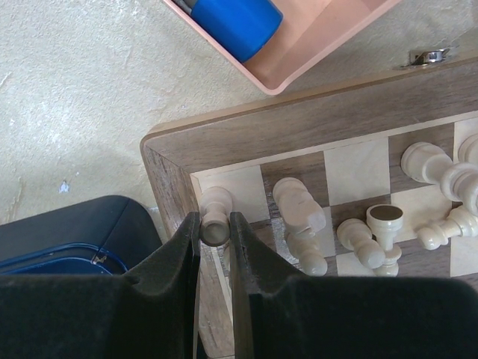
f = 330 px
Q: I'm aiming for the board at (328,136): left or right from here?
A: Hmm, right.
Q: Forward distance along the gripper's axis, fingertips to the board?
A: About 30 millimetres, forward only.
